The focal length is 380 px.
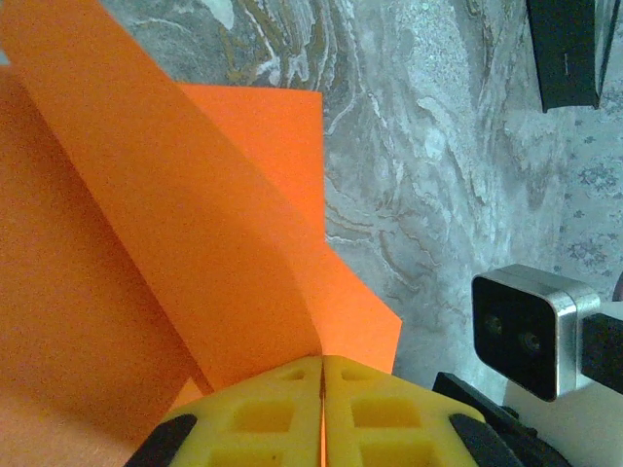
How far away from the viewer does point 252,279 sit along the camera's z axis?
0.08 metres

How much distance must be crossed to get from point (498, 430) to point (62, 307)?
166mm

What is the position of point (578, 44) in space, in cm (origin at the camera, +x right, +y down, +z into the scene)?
(20.0, -14.4, 28.7)

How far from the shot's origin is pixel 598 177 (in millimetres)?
564

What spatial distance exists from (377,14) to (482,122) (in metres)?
0.13

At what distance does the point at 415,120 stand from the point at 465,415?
13.1 cm

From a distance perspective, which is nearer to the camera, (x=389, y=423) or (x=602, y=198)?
(x=389, y=423)

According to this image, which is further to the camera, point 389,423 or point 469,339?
point 469,339

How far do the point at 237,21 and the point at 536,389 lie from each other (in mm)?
163

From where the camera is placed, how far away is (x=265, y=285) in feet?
0.26

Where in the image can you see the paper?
(196, 244)

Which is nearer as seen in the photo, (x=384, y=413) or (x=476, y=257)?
(x=384, y=413)

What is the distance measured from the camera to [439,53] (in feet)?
0.58

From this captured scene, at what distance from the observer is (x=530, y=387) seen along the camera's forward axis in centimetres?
15.1

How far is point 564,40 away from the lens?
29.0cm

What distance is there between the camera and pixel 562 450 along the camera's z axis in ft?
0.52

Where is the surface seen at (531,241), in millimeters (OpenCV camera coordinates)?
(223, 8, 392)

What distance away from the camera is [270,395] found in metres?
0.07
